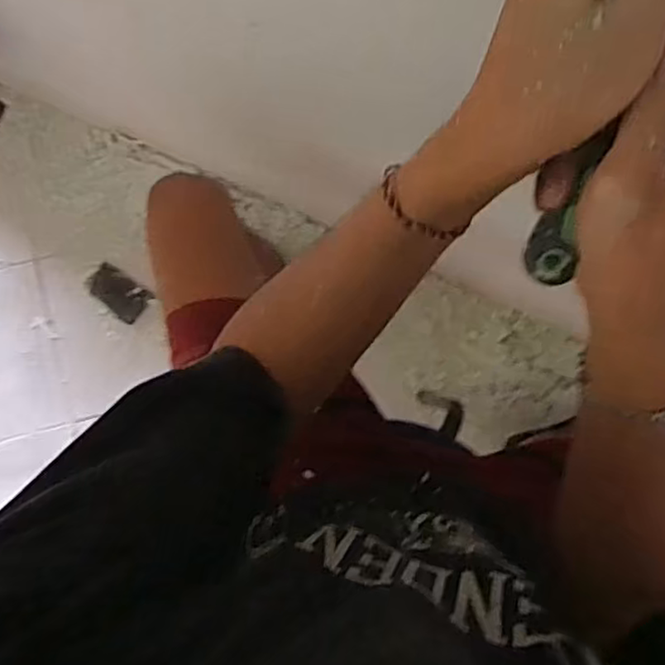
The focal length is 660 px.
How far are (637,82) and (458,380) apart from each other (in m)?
0.924

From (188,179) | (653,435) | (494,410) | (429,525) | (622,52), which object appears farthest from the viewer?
(494,410)

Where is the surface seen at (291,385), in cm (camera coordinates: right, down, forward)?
(-2.4, 3.1, 38.3)

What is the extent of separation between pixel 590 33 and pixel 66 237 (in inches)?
43.58

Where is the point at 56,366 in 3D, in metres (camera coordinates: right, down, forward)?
(-0.490, 0.061, 1.172)

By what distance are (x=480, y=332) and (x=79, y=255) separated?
71.5cm

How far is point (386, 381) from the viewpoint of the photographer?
1.141 meters

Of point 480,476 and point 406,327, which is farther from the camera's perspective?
point 406,327

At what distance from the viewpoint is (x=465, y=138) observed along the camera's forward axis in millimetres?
258

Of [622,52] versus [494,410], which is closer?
[622,52]

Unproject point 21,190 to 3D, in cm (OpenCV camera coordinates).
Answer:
(-55.8, -25.4, 118.1)

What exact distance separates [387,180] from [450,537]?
0.229m

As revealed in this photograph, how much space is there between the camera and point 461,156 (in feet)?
0.857

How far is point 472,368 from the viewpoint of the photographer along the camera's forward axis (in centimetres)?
112.3

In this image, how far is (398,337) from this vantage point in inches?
44.63

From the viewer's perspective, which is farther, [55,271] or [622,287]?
[55,271]

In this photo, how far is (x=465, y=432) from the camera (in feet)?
3.748

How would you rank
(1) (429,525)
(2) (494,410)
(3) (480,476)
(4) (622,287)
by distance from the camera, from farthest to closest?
1. (2) (494,410)
2. (3) (480,476)
3. (1) (429,525)
4. (4) (622,287)

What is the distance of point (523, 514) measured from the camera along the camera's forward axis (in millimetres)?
537

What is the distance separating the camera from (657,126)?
0.232 meters

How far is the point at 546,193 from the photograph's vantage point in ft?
0.931

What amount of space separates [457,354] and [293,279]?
2.698 ft

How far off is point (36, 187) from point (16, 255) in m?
0.126
